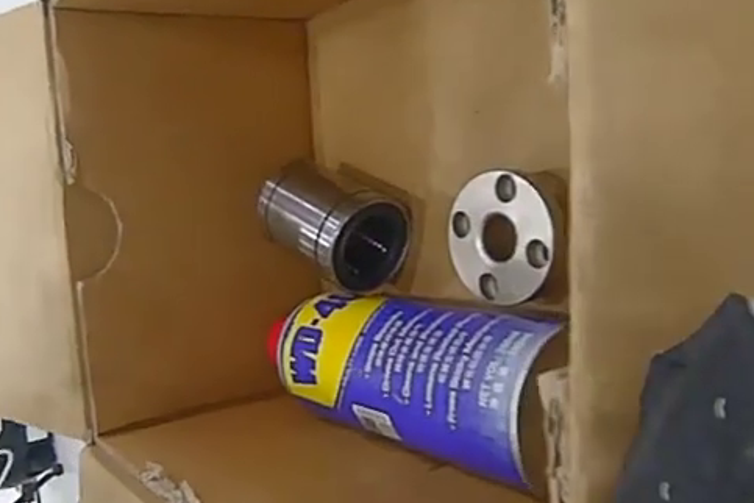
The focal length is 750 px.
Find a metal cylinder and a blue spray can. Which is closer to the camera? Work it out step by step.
Metal cylinder: pixel (334, 231), depth ≈ 36.0 cm
Blue spray can: pixel (425, 380), depth ≈ 29.5 cm
Comparison: 29.5 < 36.0
Closer to the camera: blue spray can
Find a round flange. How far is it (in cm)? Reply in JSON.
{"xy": [508, 241], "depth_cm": 31.8}
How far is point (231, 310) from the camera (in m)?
0.423
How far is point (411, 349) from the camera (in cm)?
30.9
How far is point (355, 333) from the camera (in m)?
0.341
